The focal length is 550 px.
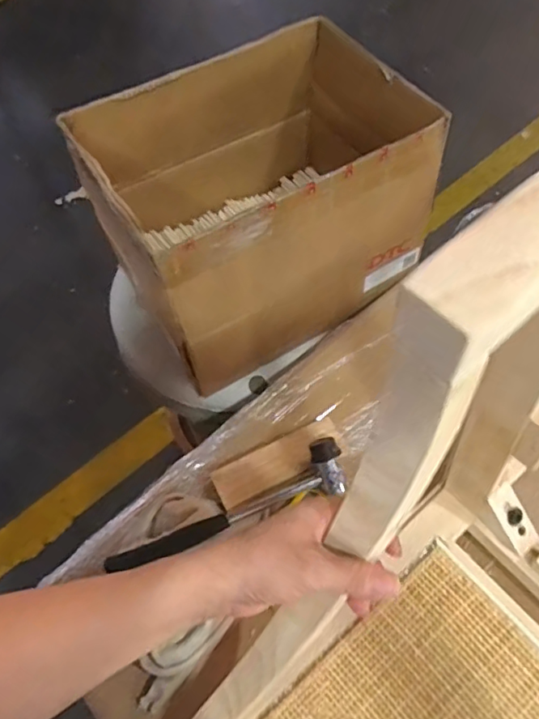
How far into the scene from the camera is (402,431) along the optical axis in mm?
318

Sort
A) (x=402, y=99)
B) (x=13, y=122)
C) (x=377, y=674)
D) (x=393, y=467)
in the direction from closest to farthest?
(x=393, y=467) < (x=377, y=674) < (x=402, y=99) < (x=13, y=122)

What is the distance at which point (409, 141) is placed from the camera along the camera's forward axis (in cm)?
62.8

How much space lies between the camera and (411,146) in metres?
0.635

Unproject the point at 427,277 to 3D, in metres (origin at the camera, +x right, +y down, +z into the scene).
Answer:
(0.067, -0.035, 0.236)

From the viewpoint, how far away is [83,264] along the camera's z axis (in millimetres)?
1848

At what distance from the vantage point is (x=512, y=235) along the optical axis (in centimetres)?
24.4

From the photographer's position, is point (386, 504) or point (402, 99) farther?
point (402, 99)

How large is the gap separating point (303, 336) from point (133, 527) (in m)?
0.340

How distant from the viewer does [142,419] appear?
158.7 centimetres

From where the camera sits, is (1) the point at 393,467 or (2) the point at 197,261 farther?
(2) the point at 197,261

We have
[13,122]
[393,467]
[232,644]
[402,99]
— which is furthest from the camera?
[13,122]

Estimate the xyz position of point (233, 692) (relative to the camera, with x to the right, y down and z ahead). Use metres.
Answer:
(-0.033, 0.304, 0.505)

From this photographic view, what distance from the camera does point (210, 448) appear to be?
70.7cm

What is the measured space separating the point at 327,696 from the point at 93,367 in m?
1.249

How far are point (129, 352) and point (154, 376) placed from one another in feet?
0.197

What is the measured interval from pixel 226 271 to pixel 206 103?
0.973 feet

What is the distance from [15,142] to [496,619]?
258.8cm

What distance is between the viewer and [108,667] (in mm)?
374

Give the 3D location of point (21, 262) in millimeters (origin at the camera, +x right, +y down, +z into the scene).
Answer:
(-869, -339, 1938)

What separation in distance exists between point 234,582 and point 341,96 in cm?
69.1

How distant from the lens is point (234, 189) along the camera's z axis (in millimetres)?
939

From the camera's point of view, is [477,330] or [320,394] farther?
[320,394]
